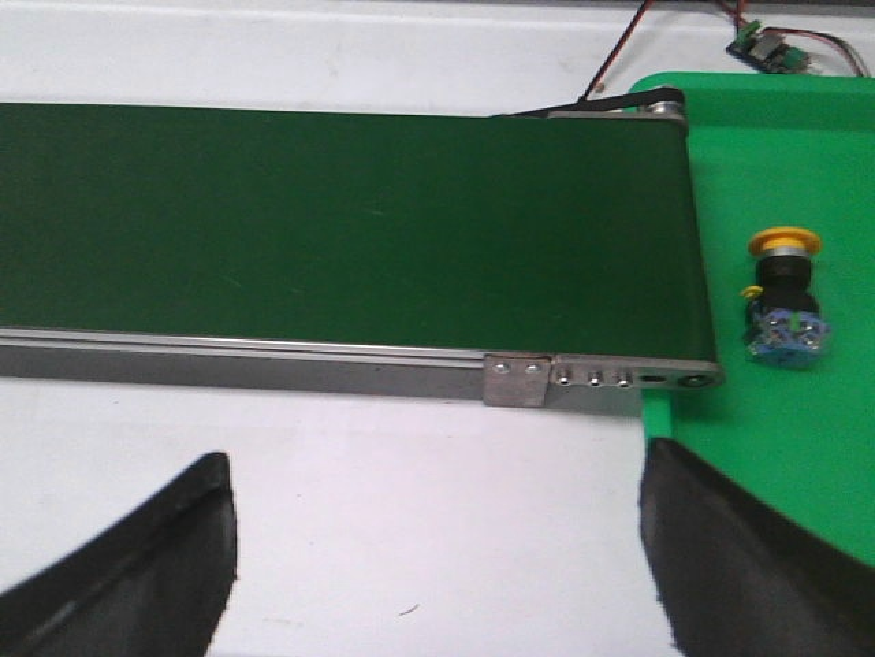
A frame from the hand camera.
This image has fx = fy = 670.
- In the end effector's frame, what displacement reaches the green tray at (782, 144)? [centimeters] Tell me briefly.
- Move the gripper 22 centimeters right, 2 centimeters up and 35 centimeters forward.
